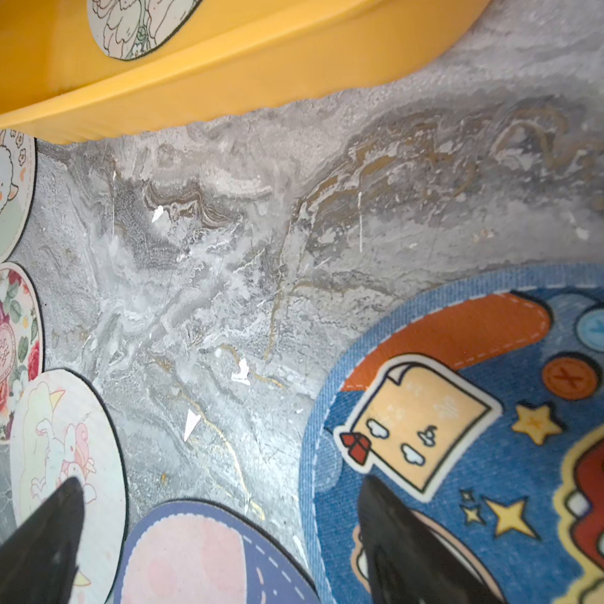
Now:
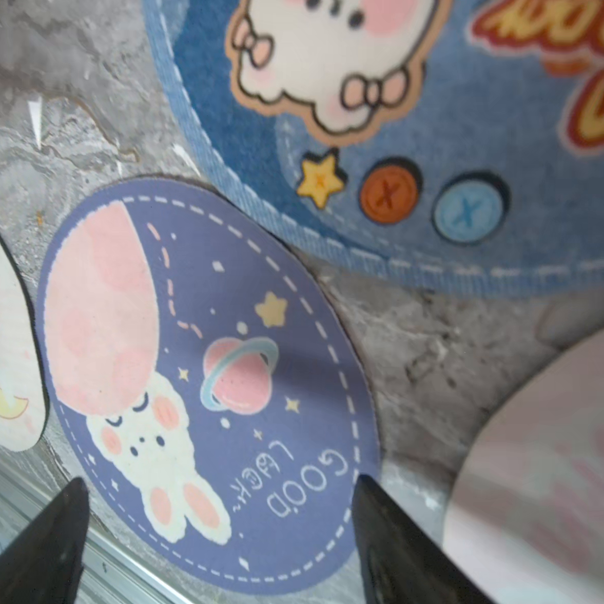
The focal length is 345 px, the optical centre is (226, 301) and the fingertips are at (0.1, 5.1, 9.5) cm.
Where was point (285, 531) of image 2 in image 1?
out of view
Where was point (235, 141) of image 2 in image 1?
[344, 589]
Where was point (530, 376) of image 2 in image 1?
out of view
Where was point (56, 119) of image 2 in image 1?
[207, 438]
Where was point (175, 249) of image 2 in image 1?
[273, 601]
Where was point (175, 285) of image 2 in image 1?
out of view
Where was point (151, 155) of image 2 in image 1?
[274, 525]
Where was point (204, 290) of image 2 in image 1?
out of view
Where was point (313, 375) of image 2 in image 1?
out of view
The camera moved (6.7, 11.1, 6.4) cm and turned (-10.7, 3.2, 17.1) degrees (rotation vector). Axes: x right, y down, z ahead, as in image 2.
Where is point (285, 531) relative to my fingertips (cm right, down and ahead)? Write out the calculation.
In image 1: out of view, so can't triangulate
Depth by eye ≈ 13.6 cm
Right of the camera ≈ 2.4 cm
Down from the camera ≈ 8.5 cm
Offset = (right, down, depth) - fingertips = (2.4, 8.5, 13.6) - (0.1, 5.1, 9.5) = (2.3, 3.4, 4.1) cm
Would closing now pinch that exact spot? no
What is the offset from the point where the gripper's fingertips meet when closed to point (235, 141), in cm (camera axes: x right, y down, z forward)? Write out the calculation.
In image 1: (344, 589)
Lens distortion: small, but non-square pixels can throw off triangulation
Depth by eye ≈ 10.6 cm
Right of the camera ≈ 0.3 cm
Down from the camera ≈ -4.6 cm
Offset = (right, down, depth) - fingertips = (0.3, -4.6, 10.6) - (0.1, 5.1, 9.5) = (0.2, -9.7, 1.1) cm
Would closing now pinch that exact spot? no
